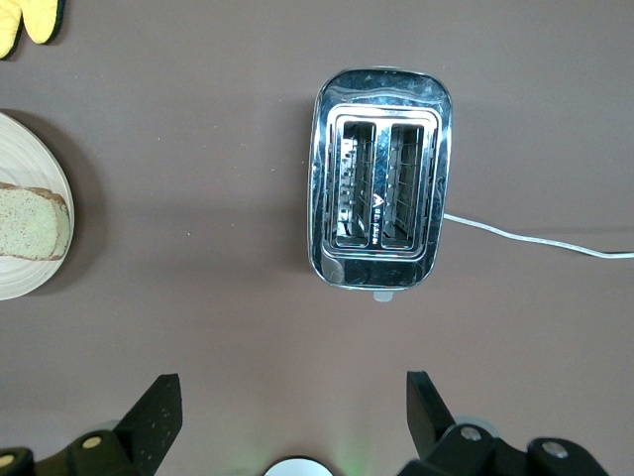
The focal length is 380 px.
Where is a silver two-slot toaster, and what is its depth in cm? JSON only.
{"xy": [381, 121], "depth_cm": 41.3}
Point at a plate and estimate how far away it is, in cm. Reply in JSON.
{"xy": [27, 164], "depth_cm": 58.0}
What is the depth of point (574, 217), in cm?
61.4
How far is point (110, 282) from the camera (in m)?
0.646
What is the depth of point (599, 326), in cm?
65.5
